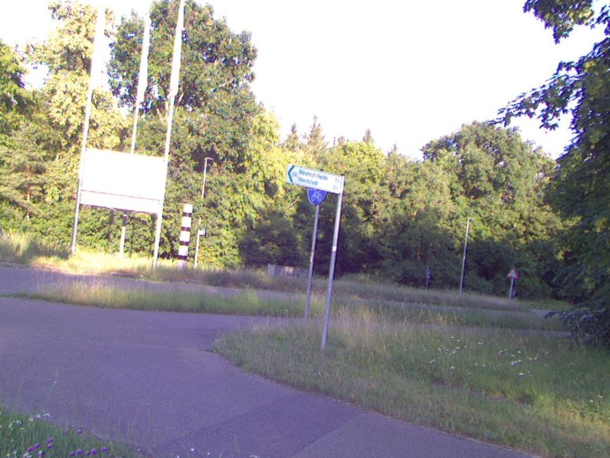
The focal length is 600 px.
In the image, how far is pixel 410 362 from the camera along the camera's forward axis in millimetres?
8535

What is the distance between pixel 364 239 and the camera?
2577 inches

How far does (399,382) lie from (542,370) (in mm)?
3322

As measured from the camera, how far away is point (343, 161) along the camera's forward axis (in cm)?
7563

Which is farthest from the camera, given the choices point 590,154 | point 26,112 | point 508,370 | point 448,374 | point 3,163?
point 26,112

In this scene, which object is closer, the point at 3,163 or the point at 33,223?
the point at 33,223

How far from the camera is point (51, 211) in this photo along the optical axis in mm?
43156

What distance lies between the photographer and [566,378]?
943 centimetres

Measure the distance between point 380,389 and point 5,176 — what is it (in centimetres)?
4614

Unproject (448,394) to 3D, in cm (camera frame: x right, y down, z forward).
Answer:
(165, 186, 714)

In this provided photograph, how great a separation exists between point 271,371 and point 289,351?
1208 mm

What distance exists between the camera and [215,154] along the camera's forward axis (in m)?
50.1

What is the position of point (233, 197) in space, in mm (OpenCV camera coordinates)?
(-6437, -2650, 52939)

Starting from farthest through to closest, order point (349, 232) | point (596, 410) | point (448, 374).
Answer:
point (349, 232) → point (448, 374) → point (596, 410)

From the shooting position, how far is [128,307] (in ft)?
40.5

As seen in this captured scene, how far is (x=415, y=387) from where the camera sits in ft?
23.7

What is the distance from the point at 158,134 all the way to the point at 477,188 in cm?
4348

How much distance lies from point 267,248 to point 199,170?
9202mm

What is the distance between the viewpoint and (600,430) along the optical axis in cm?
637

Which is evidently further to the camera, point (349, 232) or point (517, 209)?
point (517, 209)

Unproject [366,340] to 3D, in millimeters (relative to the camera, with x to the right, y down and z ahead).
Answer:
(926, 1654, 9308)

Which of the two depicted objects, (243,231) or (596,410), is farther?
(243,231)

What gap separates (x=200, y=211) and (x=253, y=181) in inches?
349
